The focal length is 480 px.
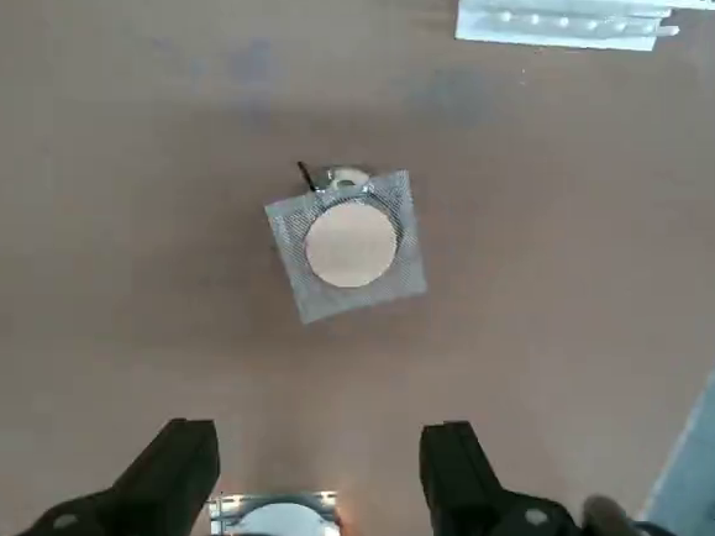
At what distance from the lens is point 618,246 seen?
0.622 meters

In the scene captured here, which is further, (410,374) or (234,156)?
(410,374)

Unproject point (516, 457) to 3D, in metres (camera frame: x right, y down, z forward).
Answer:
(0.258, 0.308, 0.766)

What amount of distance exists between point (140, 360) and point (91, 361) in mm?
59

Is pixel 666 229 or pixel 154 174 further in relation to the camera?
pixel 666 229

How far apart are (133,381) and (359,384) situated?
11.83 inches

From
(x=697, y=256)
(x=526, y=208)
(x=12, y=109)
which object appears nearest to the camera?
(x=12, y=109)

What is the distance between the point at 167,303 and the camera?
576 mm

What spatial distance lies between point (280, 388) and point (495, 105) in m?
0.446

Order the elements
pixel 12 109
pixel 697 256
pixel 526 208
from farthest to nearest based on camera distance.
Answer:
pixel 697 256 → pixel 526 208 → pixel 12 109

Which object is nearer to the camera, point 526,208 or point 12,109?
point 12,109

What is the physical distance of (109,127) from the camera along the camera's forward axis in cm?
48.6

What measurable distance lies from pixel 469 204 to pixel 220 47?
320 millimetres

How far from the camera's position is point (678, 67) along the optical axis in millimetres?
535

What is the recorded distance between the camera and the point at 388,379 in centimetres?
66.7

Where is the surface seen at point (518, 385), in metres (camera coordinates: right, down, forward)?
(0.237, 0.174, 0.702)

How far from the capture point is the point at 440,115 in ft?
1.721

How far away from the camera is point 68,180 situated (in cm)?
50.2

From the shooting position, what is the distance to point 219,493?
723 mm

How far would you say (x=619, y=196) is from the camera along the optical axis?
0.593 m

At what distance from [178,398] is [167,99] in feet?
1.255

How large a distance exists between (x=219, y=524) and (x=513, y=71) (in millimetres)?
765

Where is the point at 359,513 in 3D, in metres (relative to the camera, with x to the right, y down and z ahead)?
(0.004, 0.406, 0.777)
